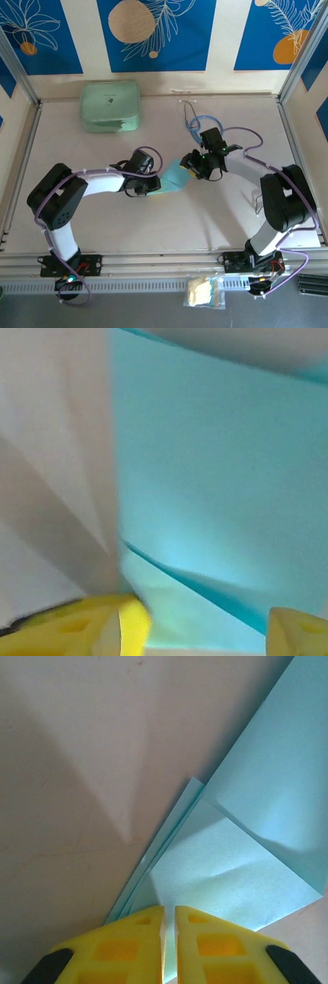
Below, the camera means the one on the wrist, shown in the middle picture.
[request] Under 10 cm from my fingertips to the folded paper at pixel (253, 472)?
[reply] Yes.
